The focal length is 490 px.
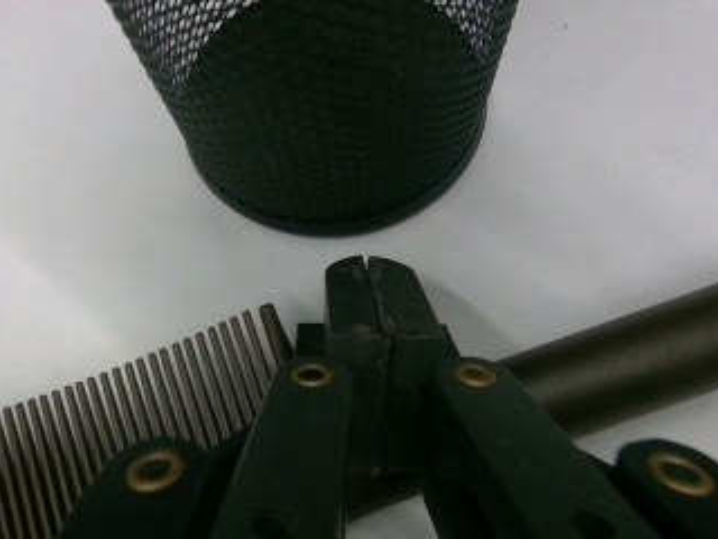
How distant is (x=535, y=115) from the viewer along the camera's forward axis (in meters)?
0.134

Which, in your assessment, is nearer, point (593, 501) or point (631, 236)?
point (593, 501)

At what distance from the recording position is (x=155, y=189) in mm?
129

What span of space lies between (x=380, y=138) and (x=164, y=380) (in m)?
0.063

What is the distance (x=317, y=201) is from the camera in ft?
0.362

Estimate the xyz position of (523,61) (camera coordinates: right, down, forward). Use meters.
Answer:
(0.046, -0.059, 0.141)

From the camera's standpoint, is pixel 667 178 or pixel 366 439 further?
pixel 667 178

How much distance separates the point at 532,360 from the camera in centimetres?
8.7

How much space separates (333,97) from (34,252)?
0.095 m

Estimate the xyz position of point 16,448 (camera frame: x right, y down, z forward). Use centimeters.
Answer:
(-6.4, 3.3, 8.6)

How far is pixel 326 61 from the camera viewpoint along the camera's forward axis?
75mm

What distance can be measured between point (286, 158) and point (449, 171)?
1.77 inches

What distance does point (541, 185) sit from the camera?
0.127m

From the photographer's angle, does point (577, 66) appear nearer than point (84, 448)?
No

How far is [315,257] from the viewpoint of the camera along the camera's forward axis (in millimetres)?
121

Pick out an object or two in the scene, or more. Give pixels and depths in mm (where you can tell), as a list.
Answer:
- dark comb (54, 457): 85 mm
- mesh cup (321, 102)

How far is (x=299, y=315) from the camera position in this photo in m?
0.113

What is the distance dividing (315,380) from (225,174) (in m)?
0.061
